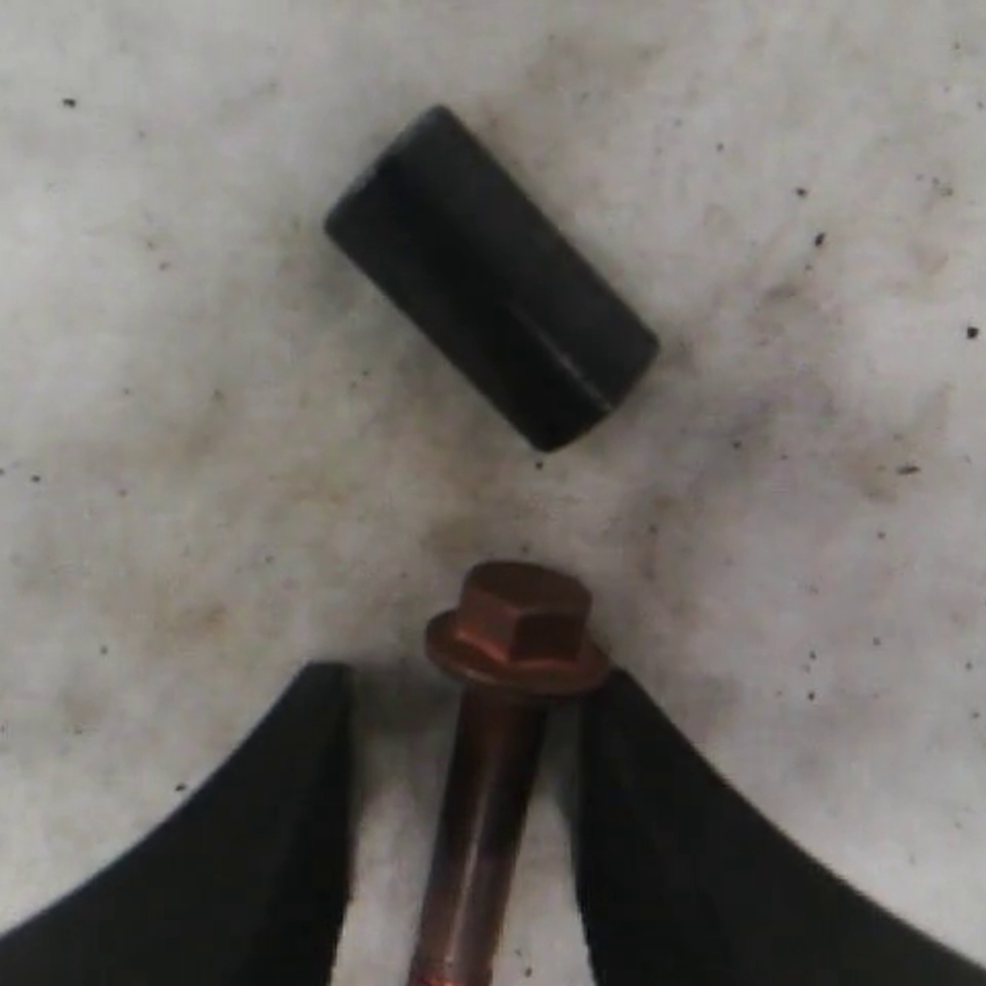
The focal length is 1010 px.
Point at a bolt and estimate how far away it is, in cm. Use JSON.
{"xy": [514, 637], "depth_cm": 10.4}
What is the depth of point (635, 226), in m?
0.113
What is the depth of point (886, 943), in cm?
6.5
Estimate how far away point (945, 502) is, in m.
0.121
